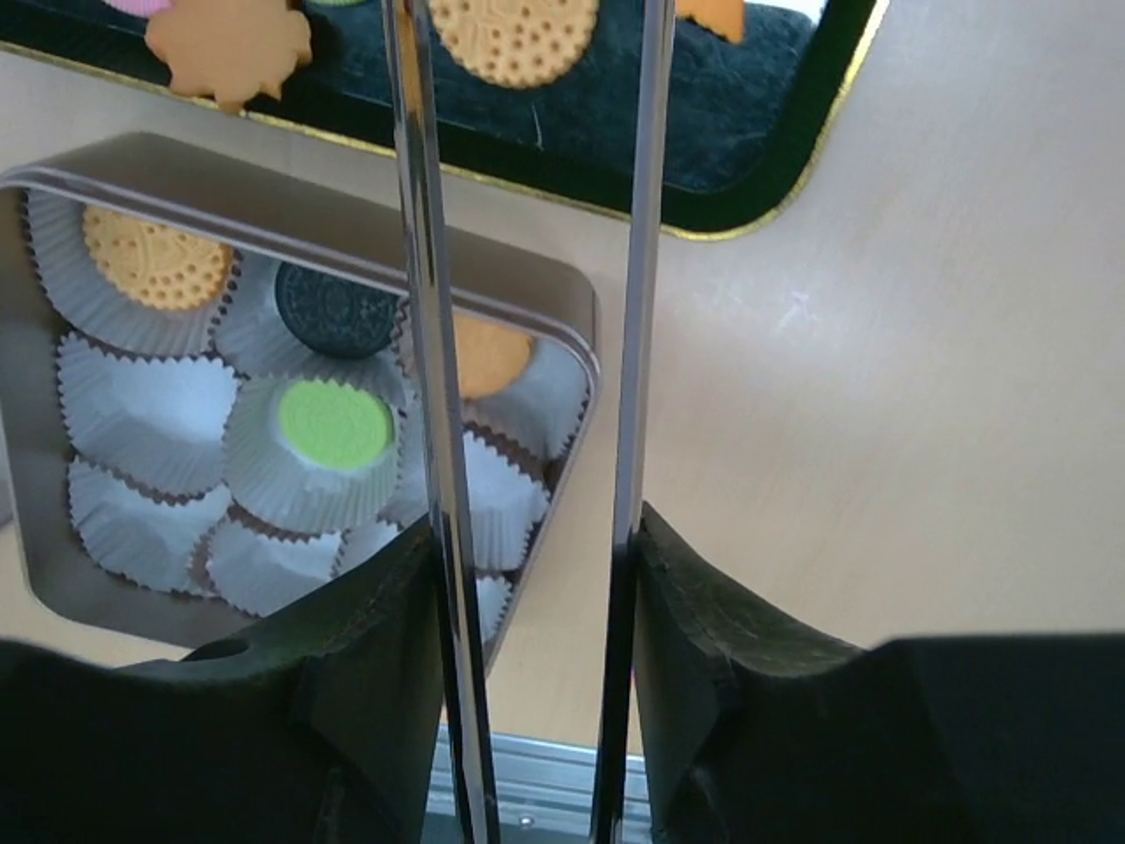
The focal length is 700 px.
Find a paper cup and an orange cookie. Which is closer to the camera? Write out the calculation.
Paper cup: at (137, 537), depth ≈ 30.3 cm
Orange cookie: at (232, 51), depth ≈ 19.0 cm
Comparison: 19.0 < 30.3
Answer: orange cookie
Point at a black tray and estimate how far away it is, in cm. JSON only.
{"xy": [751, 104], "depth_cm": 21.5}
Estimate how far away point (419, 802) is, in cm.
10.0
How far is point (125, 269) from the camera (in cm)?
23.7
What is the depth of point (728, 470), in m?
0.29
